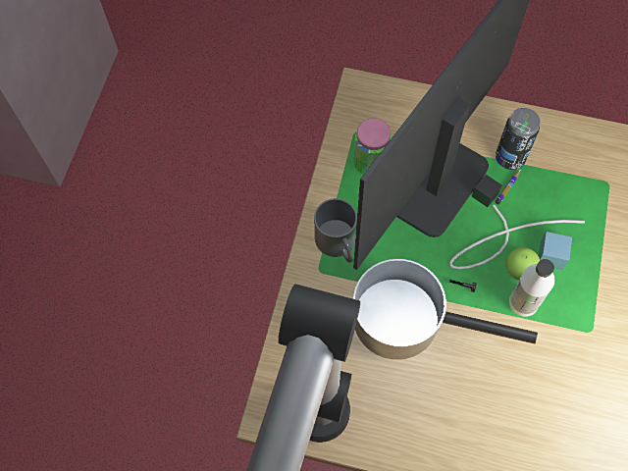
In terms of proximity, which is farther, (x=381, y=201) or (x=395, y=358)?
(x=395, y=358)

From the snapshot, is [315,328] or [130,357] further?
[130,357]

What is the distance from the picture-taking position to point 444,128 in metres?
1.514

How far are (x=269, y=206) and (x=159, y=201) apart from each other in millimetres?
349

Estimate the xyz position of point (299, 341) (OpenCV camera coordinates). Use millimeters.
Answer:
(-18, 138, 1094)

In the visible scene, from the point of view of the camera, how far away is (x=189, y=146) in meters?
2.758

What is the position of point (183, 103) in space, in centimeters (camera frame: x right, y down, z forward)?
(-43.5, -44.1, 282.8)

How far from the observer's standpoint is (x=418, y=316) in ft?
5.365

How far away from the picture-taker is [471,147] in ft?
5.890

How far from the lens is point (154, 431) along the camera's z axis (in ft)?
7.792

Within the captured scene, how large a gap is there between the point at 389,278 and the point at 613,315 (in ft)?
1.439

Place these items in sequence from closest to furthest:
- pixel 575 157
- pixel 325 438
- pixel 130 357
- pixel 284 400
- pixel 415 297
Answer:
pixel 284 400 → pixel 325 438 → pixel 415 297 → pixel 575 157 → pixel 130 357

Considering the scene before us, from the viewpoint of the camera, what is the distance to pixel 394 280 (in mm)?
1667

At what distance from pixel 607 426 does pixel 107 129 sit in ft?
6.157

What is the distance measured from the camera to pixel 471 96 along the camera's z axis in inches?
63.83

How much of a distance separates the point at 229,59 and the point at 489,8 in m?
0.931

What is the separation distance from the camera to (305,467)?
232.8 cm
